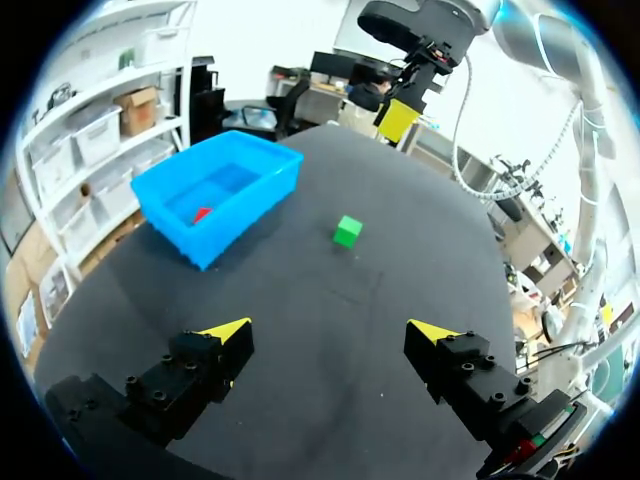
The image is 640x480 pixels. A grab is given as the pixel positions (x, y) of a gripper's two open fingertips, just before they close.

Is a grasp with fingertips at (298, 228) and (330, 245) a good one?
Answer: No

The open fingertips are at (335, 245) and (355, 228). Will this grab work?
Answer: Yes

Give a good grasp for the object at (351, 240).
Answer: [[330, 227], [361, 243]]

